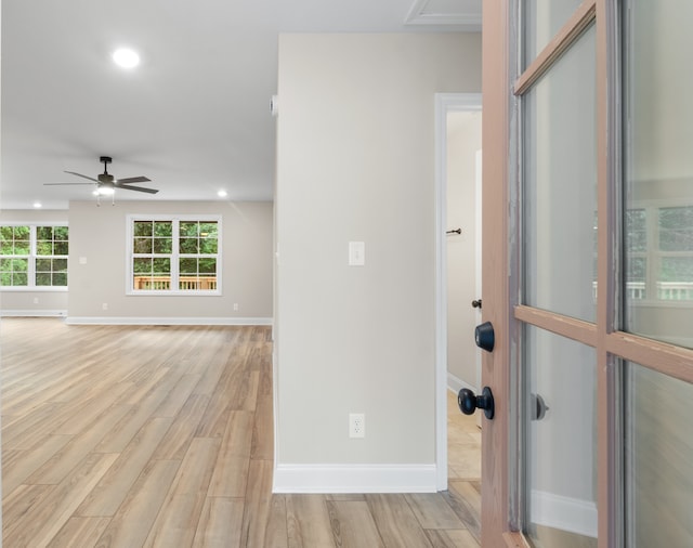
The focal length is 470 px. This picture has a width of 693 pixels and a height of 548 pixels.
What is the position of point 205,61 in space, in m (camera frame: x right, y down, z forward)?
(-0.86, -1.30, 2.87)

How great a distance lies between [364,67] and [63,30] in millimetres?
1606

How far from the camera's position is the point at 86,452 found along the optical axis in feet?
9.34

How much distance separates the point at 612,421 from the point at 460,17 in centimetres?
224

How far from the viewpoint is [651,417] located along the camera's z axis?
0.49 metres

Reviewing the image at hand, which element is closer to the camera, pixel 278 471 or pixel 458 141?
pixel 278 471

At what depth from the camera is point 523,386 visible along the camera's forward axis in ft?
2.56

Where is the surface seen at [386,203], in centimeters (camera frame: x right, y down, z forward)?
(20, -36, 240)

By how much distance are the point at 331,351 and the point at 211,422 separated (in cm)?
156

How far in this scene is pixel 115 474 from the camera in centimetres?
254

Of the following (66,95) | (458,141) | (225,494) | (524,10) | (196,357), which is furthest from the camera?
(196,357)

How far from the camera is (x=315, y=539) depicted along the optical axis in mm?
1935

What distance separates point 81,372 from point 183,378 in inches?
46.9

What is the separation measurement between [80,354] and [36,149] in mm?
2574

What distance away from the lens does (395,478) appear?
2369 millimetres

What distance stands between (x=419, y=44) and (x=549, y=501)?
2270 millimetres

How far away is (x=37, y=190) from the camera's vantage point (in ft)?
25.6

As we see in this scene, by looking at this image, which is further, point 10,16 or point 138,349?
point 138,349

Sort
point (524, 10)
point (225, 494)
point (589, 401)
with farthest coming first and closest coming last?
1. point (225, 494)
2. point (524, 10)
3. point (589, 401)

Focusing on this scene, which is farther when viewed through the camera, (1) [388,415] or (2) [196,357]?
(2) [196,357]

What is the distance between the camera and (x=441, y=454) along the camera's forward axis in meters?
2.40

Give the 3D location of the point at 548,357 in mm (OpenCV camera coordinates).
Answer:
(312, 130, 727)

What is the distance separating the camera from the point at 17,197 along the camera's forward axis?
8.68 m
